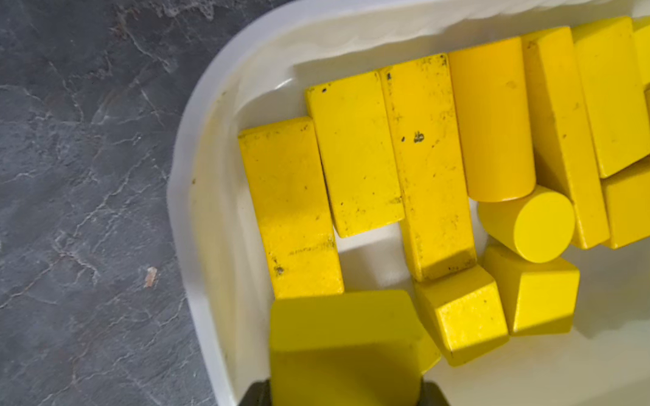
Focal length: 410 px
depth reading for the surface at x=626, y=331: 0.193 m.
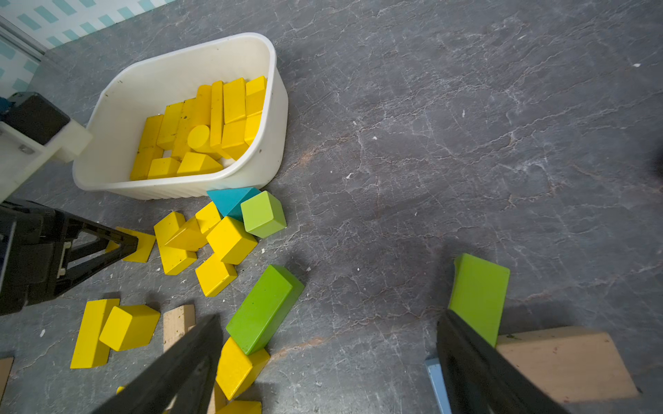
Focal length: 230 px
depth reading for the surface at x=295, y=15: 0.353 m.
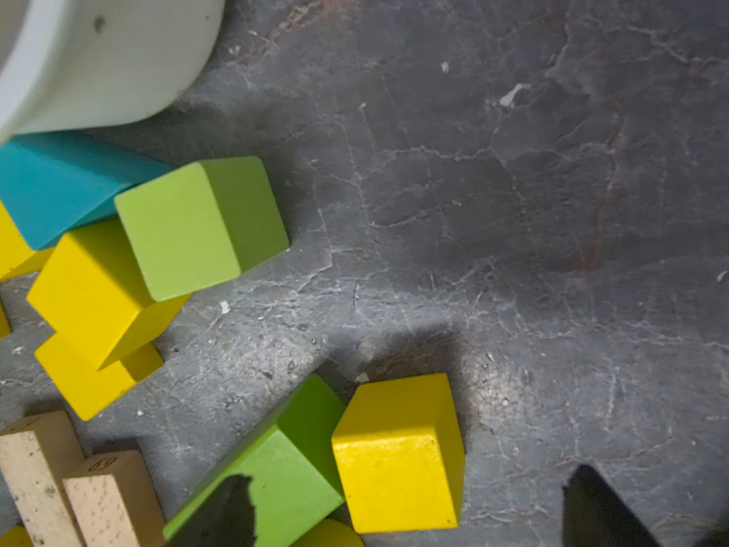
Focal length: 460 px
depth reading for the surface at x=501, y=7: 0.116 m.
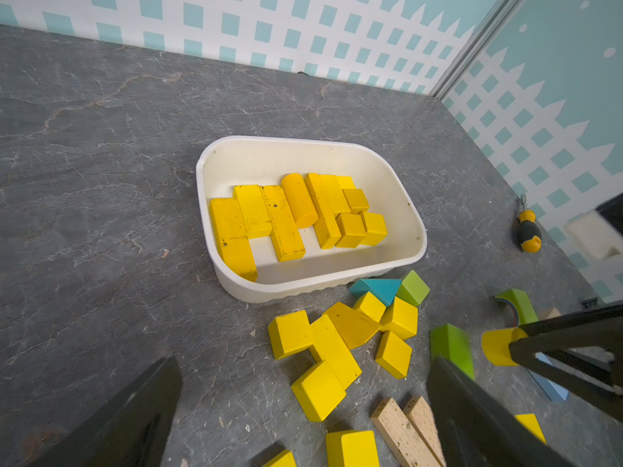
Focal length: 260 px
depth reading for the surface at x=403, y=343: 0.283 m.
